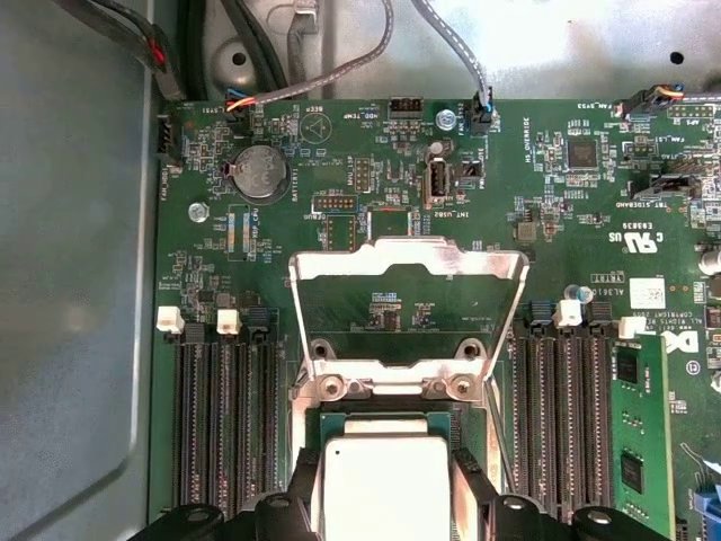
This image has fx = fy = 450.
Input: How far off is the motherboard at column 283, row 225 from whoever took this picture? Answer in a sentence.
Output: The picture puts the motherboard at column 283, row 225 at a depth of 168 millimetres.
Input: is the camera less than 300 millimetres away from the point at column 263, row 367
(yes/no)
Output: yes
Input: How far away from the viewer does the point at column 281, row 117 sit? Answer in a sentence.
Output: The z-distance from the camera to the point at column 281, row 117 is 172 millimetres.
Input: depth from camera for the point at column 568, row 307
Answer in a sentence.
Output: The depth of the point at column 568, row 307 is 147 millimetres.
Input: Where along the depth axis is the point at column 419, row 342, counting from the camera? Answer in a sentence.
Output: The point at column 419, row 342 sits 165 millimetres from the camera.
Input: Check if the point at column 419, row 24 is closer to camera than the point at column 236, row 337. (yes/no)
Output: no
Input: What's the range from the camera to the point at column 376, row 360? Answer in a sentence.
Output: Seen from the camera, the point at column 376, row 360 lies at a depth of 164 millimetres.
